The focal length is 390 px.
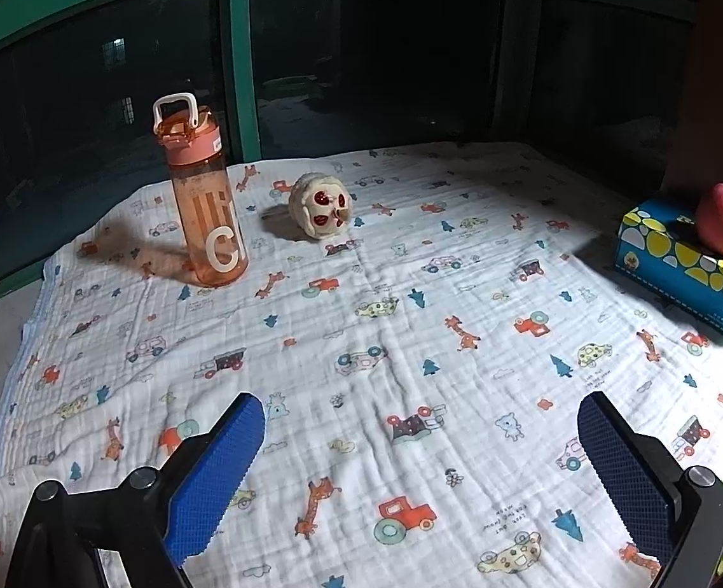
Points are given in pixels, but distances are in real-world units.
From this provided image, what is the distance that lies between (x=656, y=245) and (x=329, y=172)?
548 mm

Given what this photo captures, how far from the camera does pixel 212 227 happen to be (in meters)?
0.428

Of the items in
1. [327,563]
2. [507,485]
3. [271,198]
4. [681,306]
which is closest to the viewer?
[327,563]

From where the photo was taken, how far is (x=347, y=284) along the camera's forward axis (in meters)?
0.462

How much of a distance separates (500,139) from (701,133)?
20.91 inches

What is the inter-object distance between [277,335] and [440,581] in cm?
28.1

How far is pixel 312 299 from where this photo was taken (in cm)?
44.4

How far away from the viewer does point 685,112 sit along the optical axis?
387 millimetres

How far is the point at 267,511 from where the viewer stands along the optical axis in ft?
0.837

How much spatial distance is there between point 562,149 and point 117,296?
3.001ft

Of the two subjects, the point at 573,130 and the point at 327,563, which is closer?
the point at 327,563

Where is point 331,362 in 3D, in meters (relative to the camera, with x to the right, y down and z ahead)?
(-0.029, 0.065, 0.371)

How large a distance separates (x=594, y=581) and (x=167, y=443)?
355 millimetres

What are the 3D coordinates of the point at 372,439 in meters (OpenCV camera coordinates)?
(0.007, 0.117, 0.301)

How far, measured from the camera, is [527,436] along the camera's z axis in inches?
11.29

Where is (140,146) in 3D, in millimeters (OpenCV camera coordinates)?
(-382, -240, 551)

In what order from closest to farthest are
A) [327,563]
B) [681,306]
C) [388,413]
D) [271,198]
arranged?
[327,563]
[388,413]
[681,306]
[271,198]

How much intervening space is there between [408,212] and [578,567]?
1.713ft

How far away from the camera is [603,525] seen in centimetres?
20.9

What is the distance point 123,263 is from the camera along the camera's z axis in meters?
0.532

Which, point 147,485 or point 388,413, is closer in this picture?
point 147,485

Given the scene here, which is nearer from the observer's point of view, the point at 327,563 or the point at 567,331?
the point at 327,563

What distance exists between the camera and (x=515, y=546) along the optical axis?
0.216m
